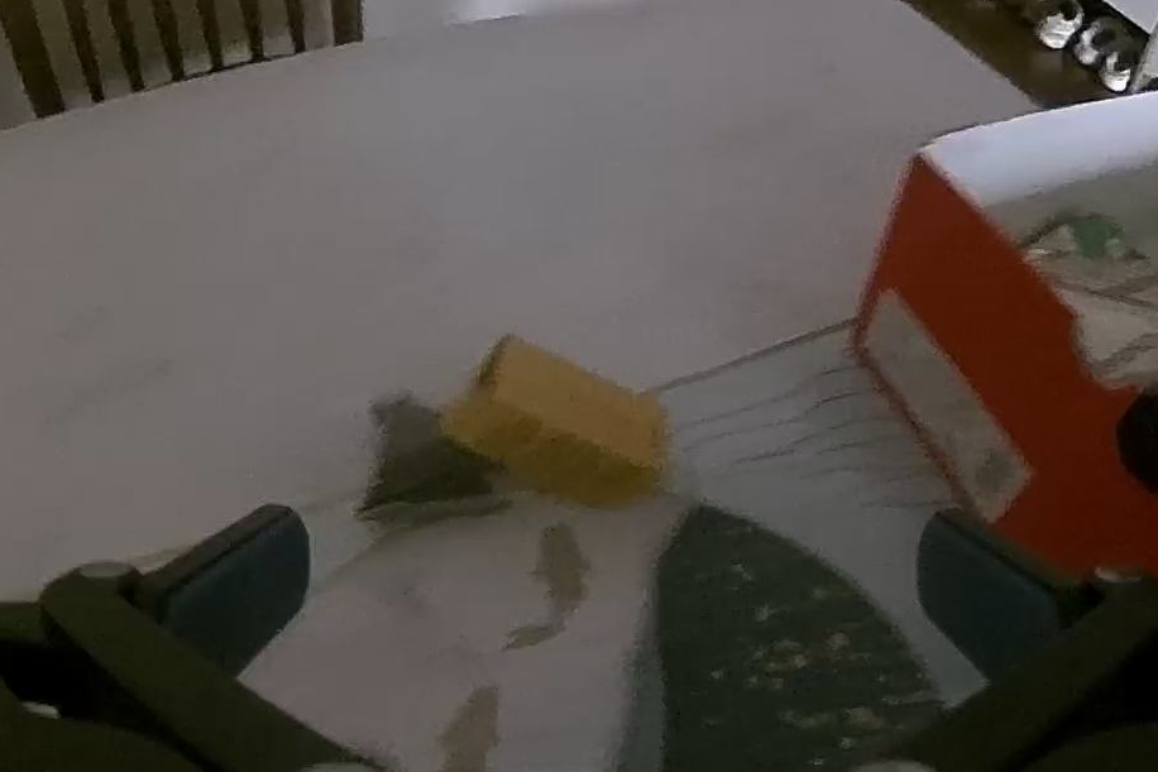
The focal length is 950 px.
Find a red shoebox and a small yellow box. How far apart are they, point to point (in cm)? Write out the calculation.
Red shoebox: pixel (966, 332), depth ≈ 32.5 cm
Small yellow box: pixel (565, 430), depth ≈ 30.3 cm
Offset across the image ≈ 14.5 cm
Depth offset = 32.5 - 30.3 = 2.2 cm
Distance = √(offset across the image² + depth offset²) = √(14.5² + 2.2²) = 14.7 cm
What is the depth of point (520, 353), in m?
0.31
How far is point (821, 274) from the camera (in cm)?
43.2
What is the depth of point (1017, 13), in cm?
219.0
